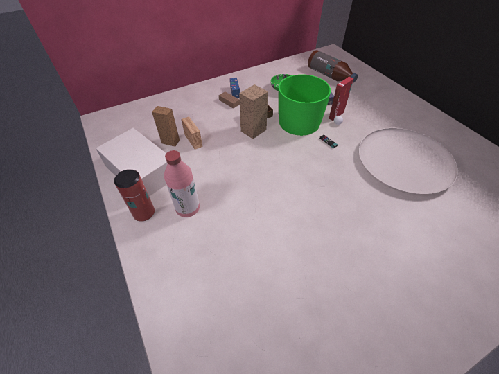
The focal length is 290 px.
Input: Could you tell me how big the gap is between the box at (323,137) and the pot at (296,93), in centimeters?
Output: 2.9 cm
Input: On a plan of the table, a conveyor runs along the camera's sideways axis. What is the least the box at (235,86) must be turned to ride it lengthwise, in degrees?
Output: 80°
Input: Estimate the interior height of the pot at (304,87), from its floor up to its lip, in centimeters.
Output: 12.1 cm
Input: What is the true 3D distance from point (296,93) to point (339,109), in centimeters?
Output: 14.3 cm
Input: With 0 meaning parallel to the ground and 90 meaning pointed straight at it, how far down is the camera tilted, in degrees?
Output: 50°
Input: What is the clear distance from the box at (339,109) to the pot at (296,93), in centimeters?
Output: 2.4 cm
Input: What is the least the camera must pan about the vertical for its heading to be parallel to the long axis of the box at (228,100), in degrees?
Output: 46°
